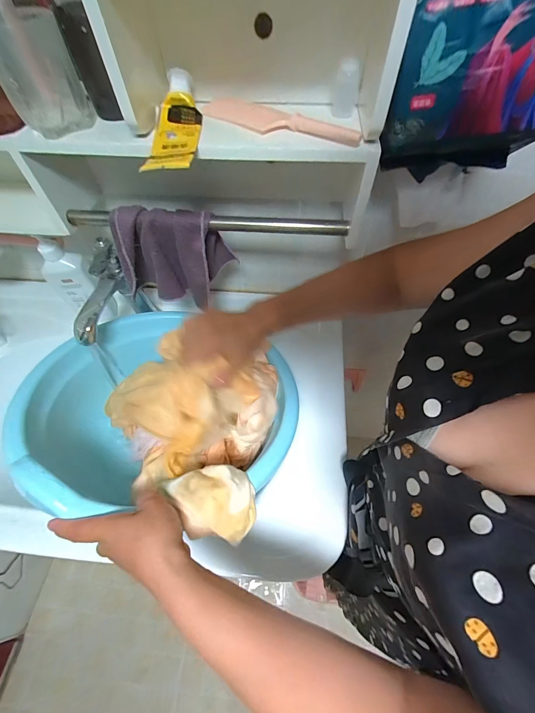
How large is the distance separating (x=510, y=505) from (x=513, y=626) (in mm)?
50

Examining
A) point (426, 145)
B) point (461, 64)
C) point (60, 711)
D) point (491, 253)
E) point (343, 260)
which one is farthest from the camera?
point (60, 711)

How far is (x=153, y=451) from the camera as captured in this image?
0.45 m

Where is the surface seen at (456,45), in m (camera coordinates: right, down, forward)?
(0.154, -0.254, 0.240)

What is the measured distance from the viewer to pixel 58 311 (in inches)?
25.58

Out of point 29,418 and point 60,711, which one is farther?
point 60,711

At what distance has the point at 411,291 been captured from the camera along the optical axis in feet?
1.21

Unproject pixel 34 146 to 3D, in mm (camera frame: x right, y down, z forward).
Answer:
(-248, -225, 319)

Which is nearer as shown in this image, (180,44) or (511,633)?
(511,633)

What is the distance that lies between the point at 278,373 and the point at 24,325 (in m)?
0.56

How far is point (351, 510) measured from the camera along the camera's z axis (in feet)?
1.27

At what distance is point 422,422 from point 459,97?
0.951 feet

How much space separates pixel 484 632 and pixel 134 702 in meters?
1.24

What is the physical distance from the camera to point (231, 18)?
0.902 ft

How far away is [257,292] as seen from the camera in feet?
2.06

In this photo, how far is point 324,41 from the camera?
0.898 ft

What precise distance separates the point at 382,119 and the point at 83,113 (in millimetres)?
317

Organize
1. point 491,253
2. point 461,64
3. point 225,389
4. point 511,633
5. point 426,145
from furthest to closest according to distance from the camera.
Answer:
point 225,389, point 426,145, point 461,64, point 491,253, point 511,633

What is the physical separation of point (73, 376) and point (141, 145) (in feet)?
1.21

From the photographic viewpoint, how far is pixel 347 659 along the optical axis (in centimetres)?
21.8

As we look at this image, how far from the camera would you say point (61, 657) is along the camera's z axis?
0.91 meters

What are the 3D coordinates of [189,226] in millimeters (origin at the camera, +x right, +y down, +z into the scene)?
(-102, -170, 391)
